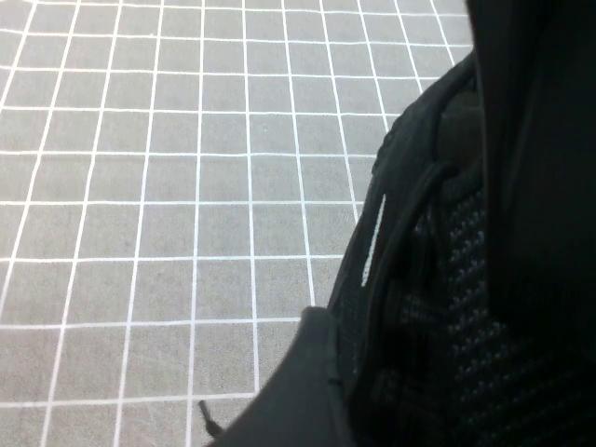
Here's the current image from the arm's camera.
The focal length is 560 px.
Depth to the surface at (151, 349), please. Use m. Number only.
Answer: 0.344
What's the distance to the surface at (348, 19) from the camera position? Use m. Number only.
Answer: 0.557
Which object lies further away from the lens, the surface at (500, 350) or the surface at (274, 233)?
Answer: surface at (274, 233)
depth of the surface at (517, 133)
Use m. Number only.
Answer: 0.094
